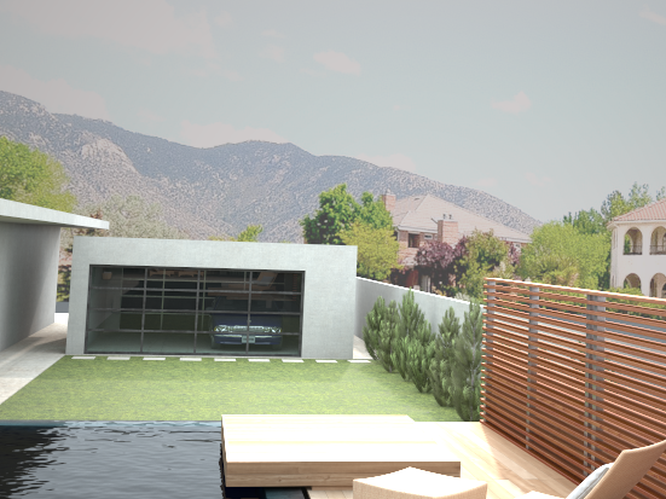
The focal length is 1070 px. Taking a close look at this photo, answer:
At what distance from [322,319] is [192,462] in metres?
16.3

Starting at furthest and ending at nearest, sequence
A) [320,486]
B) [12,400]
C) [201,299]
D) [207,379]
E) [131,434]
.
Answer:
[201,299], [207,379], [12,400], [131,434], [320,486]

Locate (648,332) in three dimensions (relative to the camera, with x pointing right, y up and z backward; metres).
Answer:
(2.43, -0.65, -8.18)

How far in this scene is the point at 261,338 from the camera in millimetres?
26686

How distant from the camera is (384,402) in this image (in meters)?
19.1

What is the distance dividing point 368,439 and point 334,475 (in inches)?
45.1

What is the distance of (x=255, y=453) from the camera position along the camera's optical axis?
377 inches

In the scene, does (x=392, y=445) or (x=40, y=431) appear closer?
(x=392, y=445)

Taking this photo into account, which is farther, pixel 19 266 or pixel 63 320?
pixel 63 320

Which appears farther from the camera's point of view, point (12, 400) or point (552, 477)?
point (12, 400)

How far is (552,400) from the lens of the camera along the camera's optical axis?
10.6 meters

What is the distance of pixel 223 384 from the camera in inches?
830

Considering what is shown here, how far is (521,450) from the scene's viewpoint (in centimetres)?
1137

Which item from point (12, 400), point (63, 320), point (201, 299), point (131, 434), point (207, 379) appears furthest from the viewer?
point (63, 320)

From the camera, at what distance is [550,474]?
10.2m

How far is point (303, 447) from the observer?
9.91 metres

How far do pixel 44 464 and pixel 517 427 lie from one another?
15.8ft

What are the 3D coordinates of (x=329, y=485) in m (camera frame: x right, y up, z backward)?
(-0.02, -1.98, -9.31)

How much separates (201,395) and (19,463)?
365 inches

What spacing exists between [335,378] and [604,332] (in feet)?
44.9

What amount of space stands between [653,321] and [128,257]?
767 inches

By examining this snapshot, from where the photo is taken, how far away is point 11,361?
24026 mm

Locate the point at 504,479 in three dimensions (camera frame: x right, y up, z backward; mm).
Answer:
(1574, -2085, -9911)
